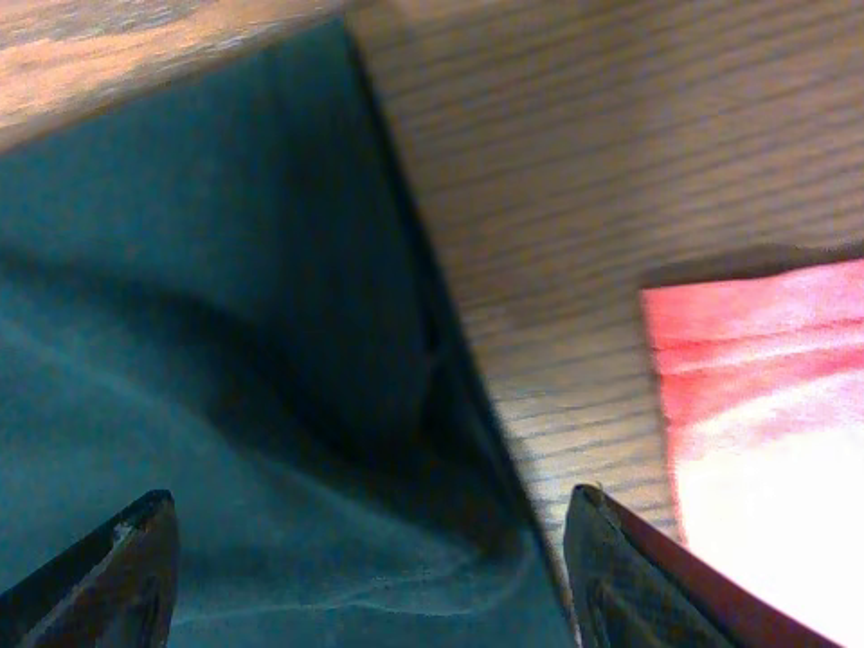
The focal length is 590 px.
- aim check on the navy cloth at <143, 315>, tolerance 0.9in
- no
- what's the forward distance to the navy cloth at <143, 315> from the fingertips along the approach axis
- about 55mm
